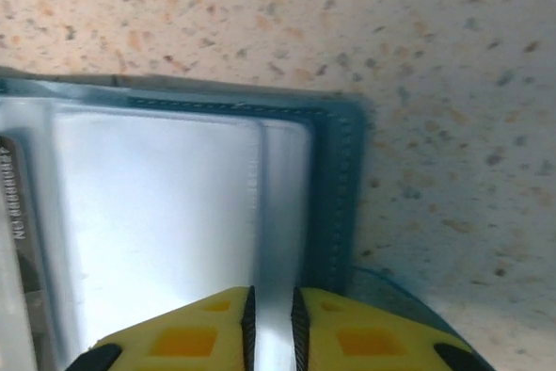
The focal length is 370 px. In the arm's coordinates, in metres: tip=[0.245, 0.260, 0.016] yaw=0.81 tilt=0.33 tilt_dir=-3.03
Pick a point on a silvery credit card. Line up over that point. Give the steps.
Silvery credit card: at (7, 329)
Going straight down, the gripper lands at: (278, 296)
Offset right in the image ≈ -0.089 m
Offset up in the image ≈ -0.021 m
Image right, in the arm's axes = (cos(yaw), sin(yaw)) = (cos(0.81), sin(0.81)) = (0.689, 0.724)
Image up, in the arm's axes = (-sin(yaw), cos(yaw)) = (-0.724, 0.689)
Move = offset right × image right + offset up × image up = -0.089 × (0.689, 0.724) + (-0.021) × (-0.724, 0.689) = (-0.046, -0.079) m
Goal = tip + move = (0.245, 0.260) + (-0.046, -0.079) = (0.199, 0.181) m
Length of the move = √((-0.046)² + (-0.079)²) = 0.091 m
Lined up before the move (within 0.02 m)? 0.091 ≥ 0.02, so no
